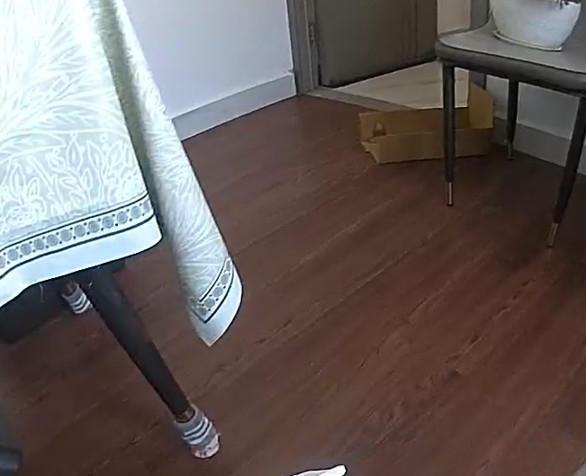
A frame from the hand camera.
the point at (x=458, y=24) depth:
2.68 m.
distance camera to the point at (x=42, y=444):
0.87 m.
the point at (x=584, y=229) distance from viewpoint:
1.29 m.
the point at (x=31, y=240) depth:
0.48 m.
nearer to lens (the point at (x=518, y=240) / the point at (x=216, y=468)):
The point at (x=216, y=468).
camera-to-point at (x=67, y=435) distance:
0.89 m.
